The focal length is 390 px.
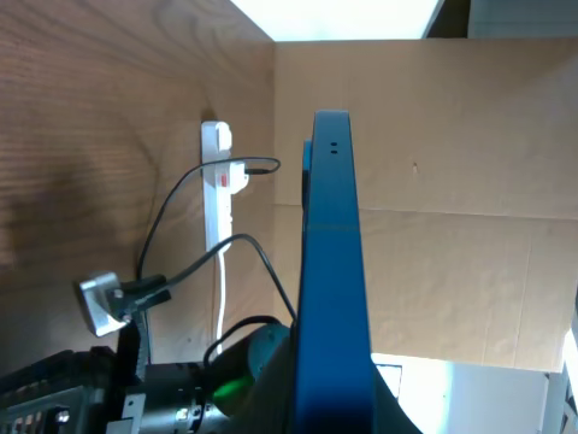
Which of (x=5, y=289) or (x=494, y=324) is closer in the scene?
(x=5, y=289)

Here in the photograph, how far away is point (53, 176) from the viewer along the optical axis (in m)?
0.341

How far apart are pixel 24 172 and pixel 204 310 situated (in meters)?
0.395

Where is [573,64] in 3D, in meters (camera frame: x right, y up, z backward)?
(0.649, 0.348, -0.830)

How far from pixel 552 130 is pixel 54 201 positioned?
0.990 meters

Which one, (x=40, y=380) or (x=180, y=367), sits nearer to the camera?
(x=40, y=380)

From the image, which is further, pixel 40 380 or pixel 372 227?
pixel 372 227

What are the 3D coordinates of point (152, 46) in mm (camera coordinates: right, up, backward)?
(-159, 200, -473)

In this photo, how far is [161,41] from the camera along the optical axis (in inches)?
19.41

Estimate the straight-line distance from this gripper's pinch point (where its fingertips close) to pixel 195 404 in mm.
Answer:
251

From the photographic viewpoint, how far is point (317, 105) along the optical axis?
100.3 centimetres

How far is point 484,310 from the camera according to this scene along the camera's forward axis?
3.220ft

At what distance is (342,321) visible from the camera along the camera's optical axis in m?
0.072

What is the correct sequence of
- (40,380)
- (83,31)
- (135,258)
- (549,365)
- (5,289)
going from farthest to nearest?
1. (549,365)
2. (135,258)
3. (83,31)
4. (5,289)
5. (40,380)

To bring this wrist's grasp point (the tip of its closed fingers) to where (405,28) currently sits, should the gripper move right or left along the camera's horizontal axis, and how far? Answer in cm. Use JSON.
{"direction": "right", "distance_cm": 25.6}

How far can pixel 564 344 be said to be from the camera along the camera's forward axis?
956 millimetres

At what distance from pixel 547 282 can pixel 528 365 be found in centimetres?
23.6

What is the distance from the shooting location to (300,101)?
101.2 cm

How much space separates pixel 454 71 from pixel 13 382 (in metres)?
0.967

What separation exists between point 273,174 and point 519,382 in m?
3.400

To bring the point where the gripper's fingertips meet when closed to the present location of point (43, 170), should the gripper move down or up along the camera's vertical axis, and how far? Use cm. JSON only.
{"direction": "up", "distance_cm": 7.1}

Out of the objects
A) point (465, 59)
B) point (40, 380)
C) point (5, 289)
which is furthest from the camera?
point (465, 59)

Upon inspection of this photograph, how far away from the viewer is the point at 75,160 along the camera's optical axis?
14.26 inches

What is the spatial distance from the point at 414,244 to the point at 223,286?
1.766 ft

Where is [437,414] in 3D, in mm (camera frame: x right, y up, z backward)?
(1332, -1764, -3373)

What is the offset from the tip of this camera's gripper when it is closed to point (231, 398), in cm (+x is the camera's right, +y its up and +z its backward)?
(-4.9, -9.9, -19.4)

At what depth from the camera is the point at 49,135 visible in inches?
13.18
